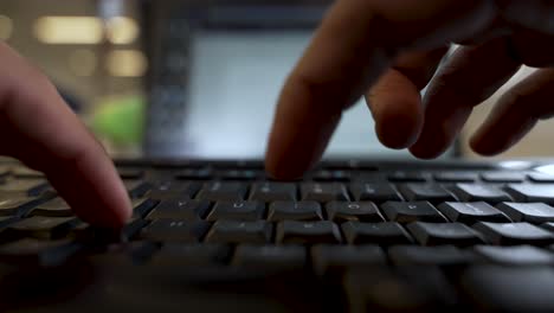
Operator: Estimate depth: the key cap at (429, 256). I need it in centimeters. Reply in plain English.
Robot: From where the picture was taken, the key cap at (429, 256) is about 15.1 centimeters away.
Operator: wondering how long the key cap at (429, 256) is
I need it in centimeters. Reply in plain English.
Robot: The length of the key cap at (429, 256) is about 1.7 centimeters.
